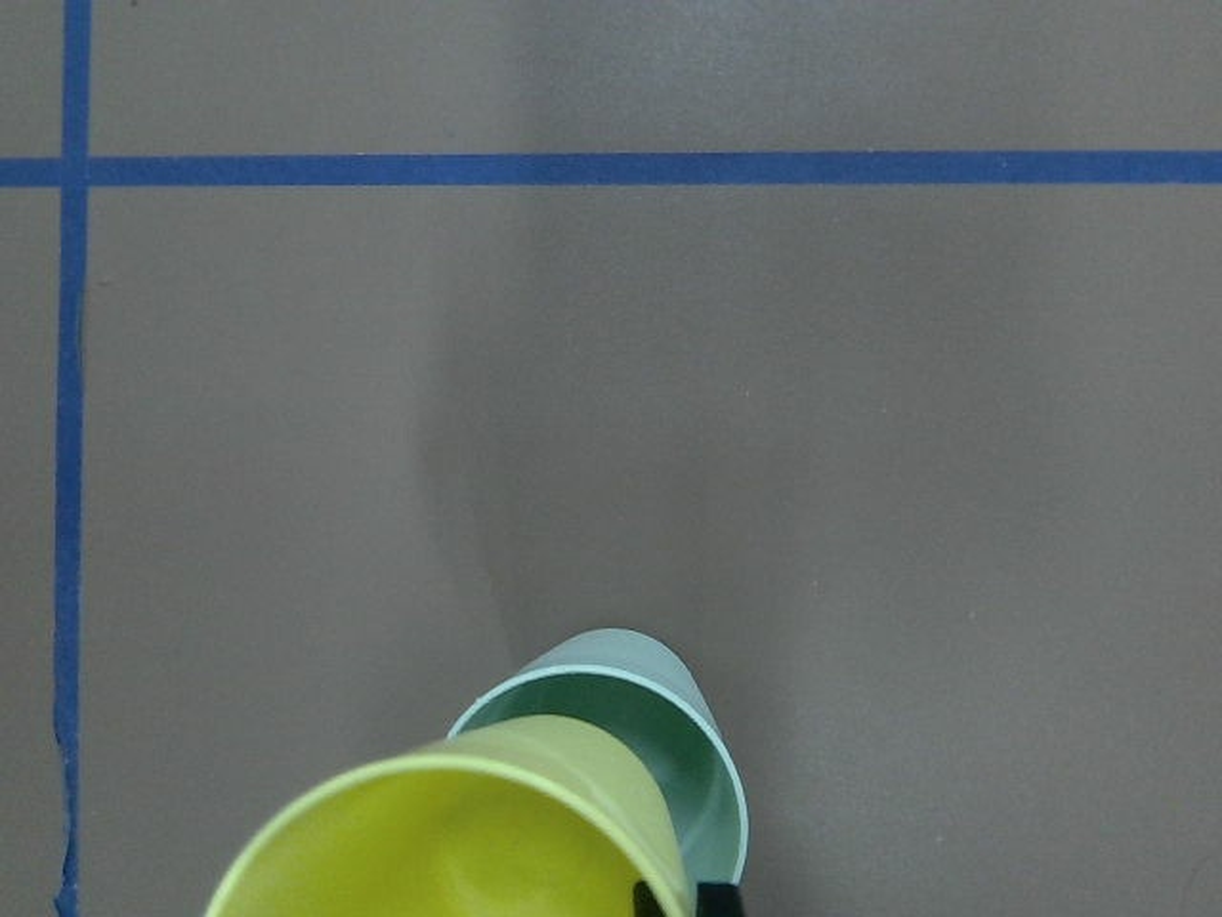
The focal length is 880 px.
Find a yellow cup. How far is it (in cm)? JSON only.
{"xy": [531, 816], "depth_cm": 21.0}
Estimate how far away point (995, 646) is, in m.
0.282
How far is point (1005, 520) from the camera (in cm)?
28.0
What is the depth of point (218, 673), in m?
0.306
